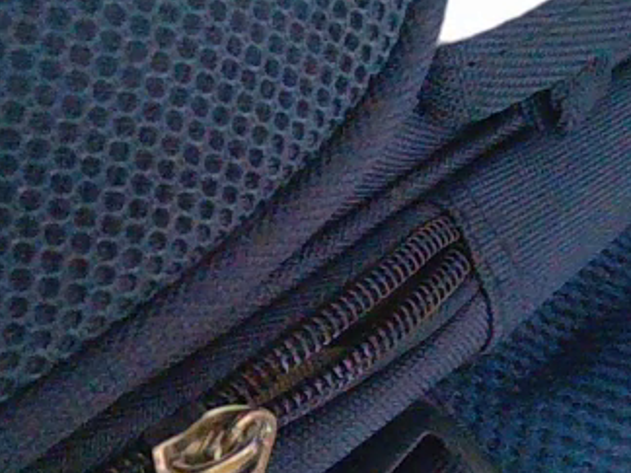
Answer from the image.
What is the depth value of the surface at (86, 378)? Approximately 0.076 m.
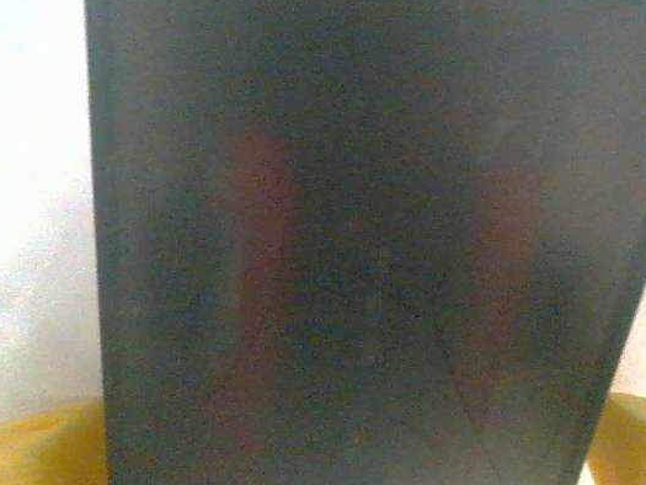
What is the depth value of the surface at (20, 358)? Approximately 0.089 m.
